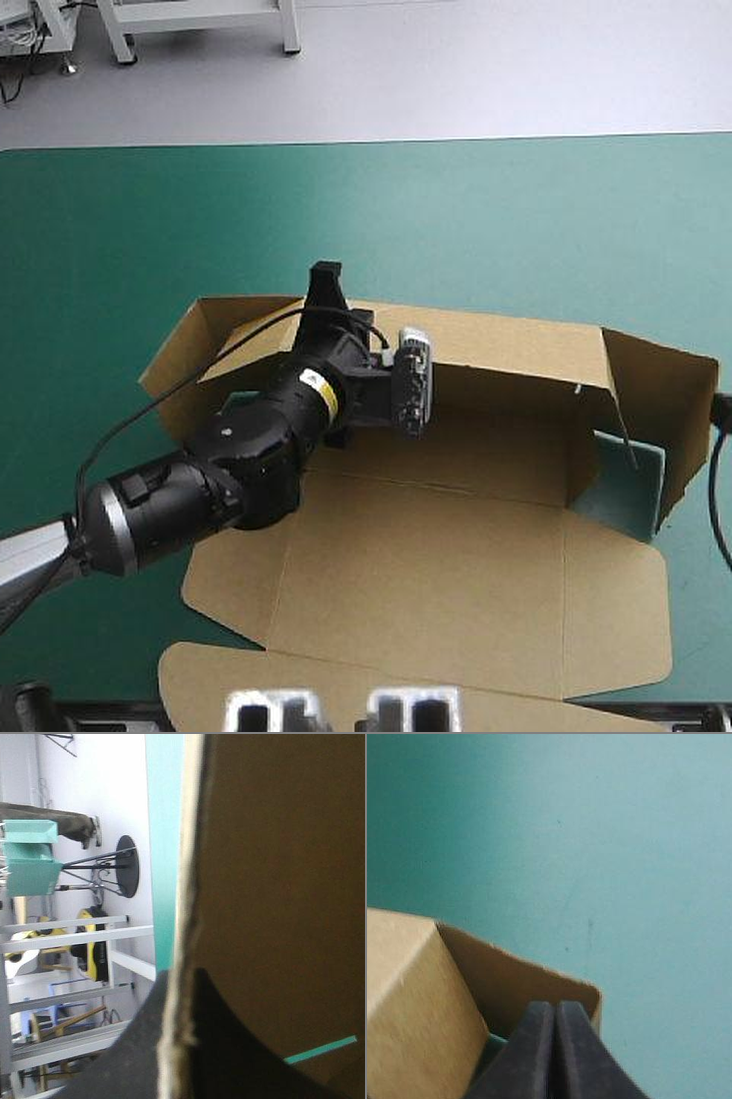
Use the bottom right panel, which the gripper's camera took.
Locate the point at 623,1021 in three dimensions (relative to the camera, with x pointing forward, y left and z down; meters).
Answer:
(0.436, -0.066, 0.094)

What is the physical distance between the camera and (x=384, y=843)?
562mm

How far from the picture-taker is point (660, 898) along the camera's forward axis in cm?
50.5

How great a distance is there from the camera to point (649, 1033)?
1.408 feet

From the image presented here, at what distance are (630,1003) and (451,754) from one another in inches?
16.19

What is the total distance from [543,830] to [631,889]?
12.8 cm

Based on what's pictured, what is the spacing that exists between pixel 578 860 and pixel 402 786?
9.97 inches

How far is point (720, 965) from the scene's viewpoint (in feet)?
1.513

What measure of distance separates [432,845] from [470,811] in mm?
66

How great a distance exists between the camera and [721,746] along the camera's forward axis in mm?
628

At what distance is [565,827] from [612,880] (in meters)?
0.092

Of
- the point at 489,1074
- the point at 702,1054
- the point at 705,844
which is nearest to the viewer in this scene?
the point at 489,1074

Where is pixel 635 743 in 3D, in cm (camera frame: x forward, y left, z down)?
(63.9, -11.2, -22.8)

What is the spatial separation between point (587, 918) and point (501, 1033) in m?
0.151

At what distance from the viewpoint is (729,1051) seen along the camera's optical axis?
0.417 metres

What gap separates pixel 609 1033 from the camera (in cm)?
43.1

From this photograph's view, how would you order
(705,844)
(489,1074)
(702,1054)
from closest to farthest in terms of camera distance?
1. (489,1074)
2. (702,1054)
3. (705,844)

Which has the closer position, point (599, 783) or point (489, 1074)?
point (489, 1074)

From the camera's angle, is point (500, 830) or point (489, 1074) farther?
point (500, 830)

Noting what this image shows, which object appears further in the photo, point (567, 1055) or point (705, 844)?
point (705, 844)

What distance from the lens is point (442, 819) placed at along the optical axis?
0.580 m

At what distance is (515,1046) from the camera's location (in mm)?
97

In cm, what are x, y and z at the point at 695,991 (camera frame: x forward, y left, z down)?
(44.8, -13.3, 6.8)
